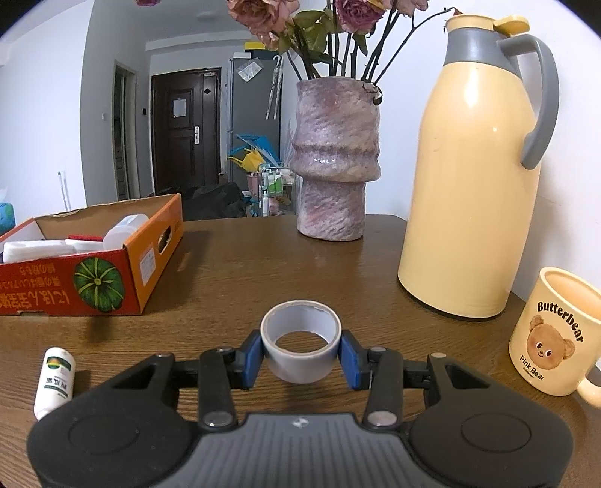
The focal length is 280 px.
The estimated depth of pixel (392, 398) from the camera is sixty-six millimetres.
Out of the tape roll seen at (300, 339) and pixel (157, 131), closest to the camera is the tape roll seen at (300, 339).
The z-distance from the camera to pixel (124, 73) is two thousand three hundred eighty-seven millimetres.
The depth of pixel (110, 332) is two hundred five millimetres.
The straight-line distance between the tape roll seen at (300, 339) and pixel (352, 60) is three hundred forty millimetres.
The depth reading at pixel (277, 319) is one hundred forty-two millimetres.
